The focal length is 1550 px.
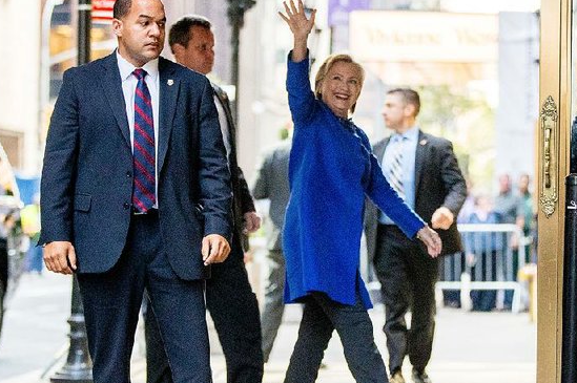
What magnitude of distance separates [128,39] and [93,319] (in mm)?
1150

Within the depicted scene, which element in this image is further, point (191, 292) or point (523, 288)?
point (523, 288)

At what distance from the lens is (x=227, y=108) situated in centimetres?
838

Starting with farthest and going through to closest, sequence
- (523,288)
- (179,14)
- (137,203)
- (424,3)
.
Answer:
(424,3) > (179,14) > (523,288) > (137,203)

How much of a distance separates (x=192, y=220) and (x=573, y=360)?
1631 millimetres

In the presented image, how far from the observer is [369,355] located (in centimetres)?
736

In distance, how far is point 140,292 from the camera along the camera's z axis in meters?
6.33

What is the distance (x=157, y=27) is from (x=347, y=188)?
1531 millimetres

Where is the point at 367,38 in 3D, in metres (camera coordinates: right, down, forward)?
(1.05, -2.04, 20.67)

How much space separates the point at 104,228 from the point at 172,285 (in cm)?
36

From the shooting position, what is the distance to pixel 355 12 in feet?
67.7

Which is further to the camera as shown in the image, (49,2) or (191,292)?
(49,2)

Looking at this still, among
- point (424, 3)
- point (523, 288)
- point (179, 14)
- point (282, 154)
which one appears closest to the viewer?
point (282, 154)

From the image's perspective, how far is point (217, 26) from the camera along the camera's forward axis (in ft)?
177

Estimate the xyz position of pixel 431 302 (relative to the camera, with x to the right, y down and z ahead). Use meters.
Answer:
(0.99, 0.77, 10.72)

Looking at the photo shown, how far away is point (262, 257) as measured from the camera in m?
16.8

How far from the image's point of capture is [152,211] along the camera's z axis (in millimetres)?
6287

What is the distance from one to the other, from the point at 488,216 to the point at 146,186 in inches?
681

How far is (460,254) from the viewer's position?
74.3ft

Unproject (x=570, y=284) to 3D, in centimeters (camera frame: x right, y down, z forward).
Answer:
(105, 35, 574)

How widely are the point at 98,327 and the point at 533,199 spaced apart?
1782 centimetres

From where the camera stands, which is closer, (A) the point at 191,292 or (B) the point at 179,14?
(A) the point at 191,292

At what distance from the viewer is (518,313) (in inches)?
838
